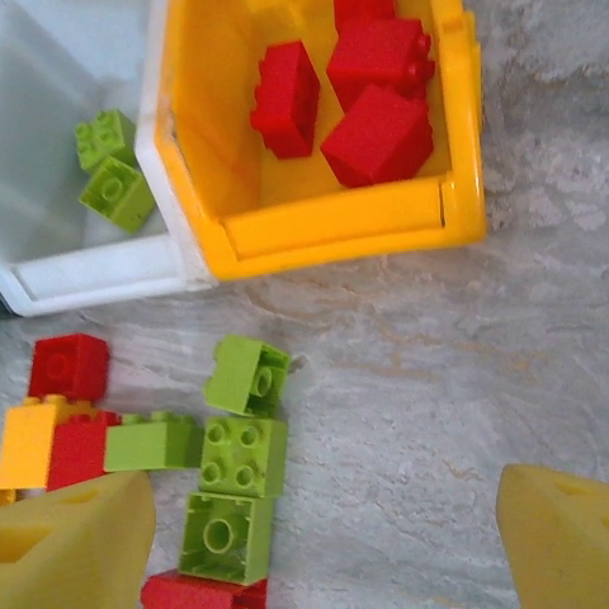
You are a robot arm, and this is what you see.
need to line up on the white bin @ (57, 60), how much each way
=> Left: 6.3 in, up: 3.1 in.
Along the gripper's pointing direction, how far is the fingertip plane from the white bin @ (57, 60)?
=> 10.5 in.
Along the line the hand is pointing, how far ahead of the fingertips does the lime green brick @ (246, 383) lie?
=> 4.0 in.
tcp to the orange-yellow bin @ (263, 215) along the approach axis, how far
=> 5.3 in.
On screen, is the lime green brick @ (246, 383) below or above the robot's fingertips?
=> Above.
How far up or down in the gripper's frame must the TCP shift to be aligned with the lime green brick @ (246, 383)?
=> Down: 1.8 in.
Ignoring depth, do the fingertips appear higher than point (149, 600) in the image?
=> Yes.
